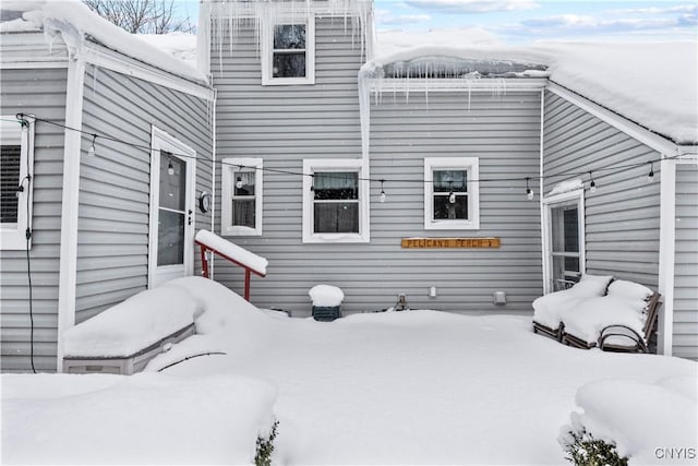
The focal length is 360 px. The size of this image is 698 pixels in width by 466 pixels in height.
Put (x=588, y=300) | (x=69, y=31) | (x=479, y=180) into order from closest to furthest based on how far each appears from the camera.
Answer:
(x=69, y=31) < (x=588, y=300) < (x=479, y=180)

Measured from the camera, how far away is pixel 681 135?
4113 millimetres

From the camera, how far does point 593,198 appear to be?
5.64m

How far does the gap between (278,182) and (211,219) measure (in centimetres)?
151

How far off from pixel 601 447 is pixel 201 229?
20.9 feet

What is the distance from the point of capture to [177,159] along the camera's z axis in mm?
5969

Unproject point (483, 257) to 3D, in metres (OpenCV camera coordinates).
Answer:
(2.64, 0.47, 7.05)

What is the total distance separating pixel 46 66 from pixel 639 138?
23.0 feet

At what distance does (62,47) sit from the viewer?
3.73m

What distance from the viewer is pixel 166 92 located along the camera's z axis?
18.0 feet

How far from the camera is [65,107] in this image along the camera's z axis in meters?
3.79

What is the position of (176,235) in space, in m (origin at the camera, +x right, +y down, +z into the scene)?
(-2.85, 0.04, 5.93)

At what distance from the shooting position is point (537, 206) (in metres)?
7.10

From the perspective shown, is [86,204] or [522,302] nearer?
[86,204]

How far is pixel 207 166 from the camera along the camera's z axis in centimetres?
699

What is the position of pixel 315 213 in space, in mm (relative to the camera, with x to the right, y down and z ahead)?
(-667, -394, 7207)

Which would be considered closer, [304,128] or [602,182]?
[602,182]

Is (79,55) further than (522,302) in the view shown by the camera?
No

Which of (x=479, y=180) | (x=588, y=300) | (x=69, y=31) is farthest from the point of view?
(x=479, y=180)

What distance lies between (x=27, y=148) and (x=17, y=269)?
125 cm

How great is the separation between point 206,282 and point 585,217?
20.2ft

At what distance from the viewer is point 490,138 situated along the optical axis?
7164 mm

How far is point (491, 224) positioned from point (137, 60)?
6.38 m
